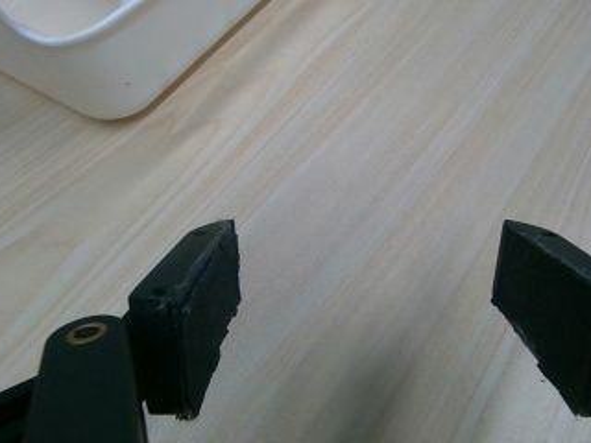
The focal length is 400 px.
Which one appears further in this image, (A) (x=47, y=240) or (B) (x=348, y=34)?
(B) (x=348, y=34)

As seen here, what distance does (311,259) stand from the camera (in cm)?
15.5

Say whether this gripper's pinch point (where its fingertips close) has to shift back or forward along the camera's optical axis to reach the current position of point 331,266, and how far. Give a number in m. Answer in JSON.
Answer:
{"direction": "forward", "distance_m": 0.041}

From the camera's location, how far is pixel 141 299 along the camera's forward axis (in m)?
0.068

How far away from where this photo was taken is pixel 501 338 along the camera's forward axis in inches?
5.22

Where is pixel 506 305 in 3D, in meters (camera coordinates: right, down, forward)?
(0.050, 0.020, 0.091)

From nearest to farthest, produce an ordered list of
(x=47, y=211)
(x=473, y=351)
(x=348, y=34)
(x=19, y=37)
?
1. (x=473, y=351)
2. (x=19, y=37)
3. (x=47, y=211)
4. (x=348, y=34)

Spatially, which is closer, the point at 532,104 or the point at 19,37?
the point at 19,37

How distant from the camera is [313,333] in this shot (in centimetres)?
14.1

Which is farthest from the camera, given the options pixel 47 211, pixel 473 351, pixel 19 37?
pixel 47 211

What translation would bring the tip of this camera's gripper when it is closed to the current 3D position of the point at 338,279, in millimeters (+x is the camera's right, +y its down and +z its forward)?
(-4, 14, 38)

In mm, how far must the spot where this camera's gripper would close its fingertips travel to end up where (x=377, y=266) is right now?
41

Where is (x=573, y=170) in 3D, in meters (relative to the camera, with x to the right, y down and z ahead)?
(0.119, -0.022, 0.161)

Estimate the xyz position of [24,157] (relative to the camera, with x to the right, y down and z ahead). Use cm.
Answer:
(-12.4, -2.9, 19.6)

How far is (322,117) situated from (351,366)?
0.372 ft

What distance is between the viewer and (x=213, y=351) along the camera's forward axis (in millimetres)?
82

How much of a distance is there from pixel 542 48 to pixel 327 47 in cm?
11.3

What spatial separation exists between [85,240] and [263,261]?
0.074 m

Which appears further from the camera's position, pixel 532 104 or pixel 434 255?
pixel 532 104

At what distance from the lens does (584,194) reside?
0.155 metres

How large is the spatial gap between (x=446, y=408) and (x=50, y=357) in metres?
0.112

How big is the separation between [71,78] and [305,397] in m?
0.154

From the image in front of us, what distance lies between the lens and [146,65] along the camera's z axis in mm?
180

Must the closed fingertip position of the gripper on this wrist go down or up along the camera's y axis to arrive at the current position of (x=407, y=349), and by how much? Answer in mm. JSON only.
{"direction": "down", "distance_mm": 37}

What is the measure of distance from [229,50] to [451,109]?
0.121 m

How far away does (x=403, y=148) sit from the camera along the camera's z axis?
176 millimetres

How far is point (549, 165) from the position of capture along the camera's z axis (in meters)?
0.164
